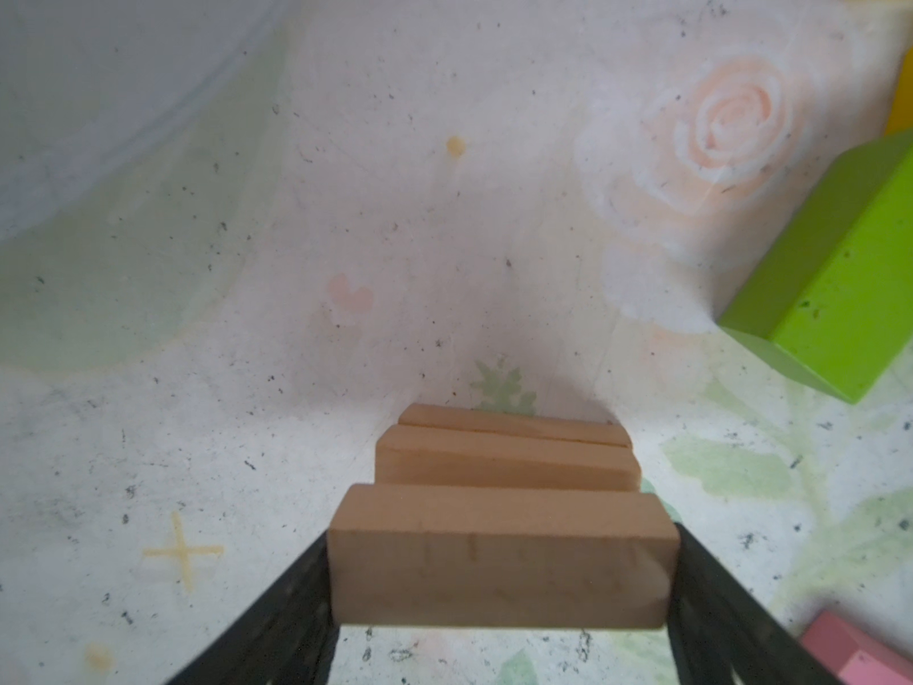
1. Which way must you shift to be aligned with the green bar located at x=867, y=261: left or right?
Right.
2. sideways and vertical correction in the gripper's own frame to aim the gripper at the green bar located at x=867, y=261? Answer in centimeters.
9.0 cm to the right / 5.9 cm up.
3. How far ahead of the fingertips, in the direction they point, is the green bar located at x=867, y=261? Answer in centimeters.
2.9 cm.
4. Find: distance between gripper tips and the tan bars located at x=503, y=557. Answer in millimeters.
15 mm.
